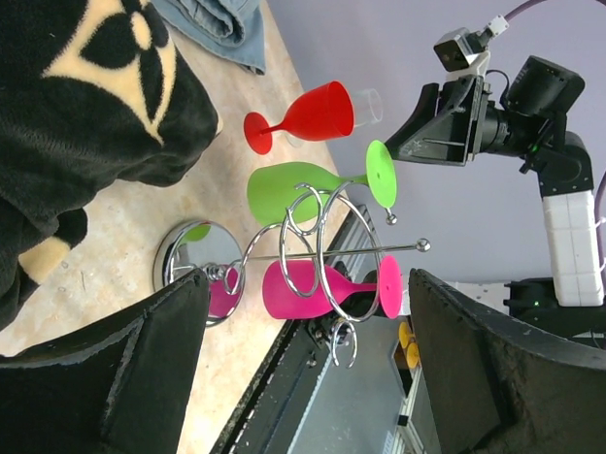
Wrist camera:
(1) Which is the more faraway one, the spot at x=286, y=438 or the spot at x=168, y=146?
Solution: I'd go with the spot at x=286, y=438.
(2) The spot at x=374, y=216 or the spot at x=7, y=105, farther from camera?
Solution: It would be the spot at x=374, y=216.
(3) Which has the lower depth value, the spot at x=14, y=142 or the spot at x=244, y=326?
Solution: The spot at x=14, y=142 is closest.
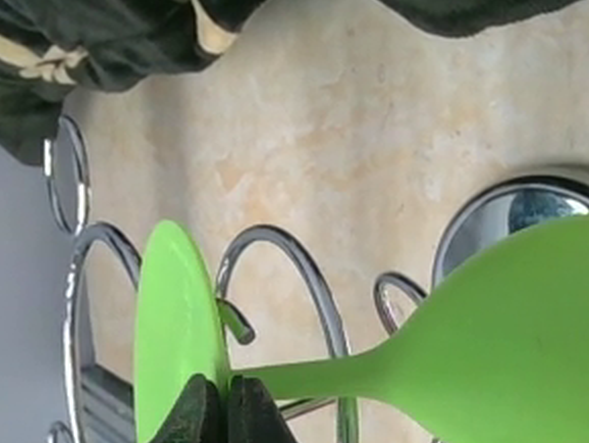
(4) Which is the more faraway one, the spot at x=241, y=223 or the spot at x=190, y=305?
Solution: I'd go with the spot at x=241, y=223.
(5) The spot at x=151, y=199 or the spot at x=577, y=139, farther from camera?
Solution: It would be the spot at x=151, y=199.
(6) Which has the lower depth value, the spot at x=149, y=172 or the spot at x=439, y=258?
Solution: The spot at x=439, y=258 is closest.
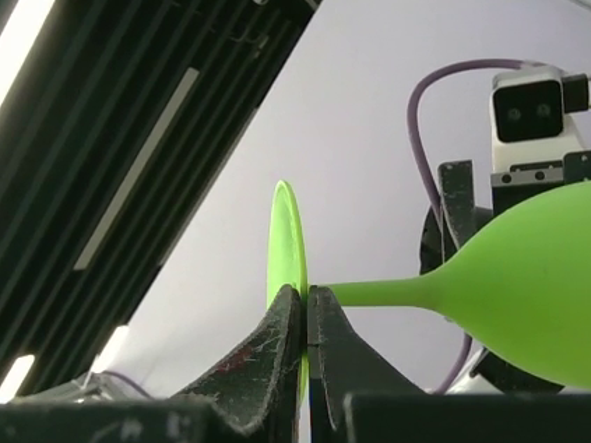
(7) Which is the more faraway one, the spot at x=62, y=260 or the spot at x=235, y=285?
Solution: I'd go with the spot at x=62, y=260.
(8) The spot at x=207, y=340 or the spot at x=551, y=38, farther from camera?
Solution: It would be the spot at x=207, y=340.
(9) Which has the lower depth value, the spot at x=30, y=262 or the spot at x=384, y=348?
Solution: The spot at x=384, y=348 is closest.
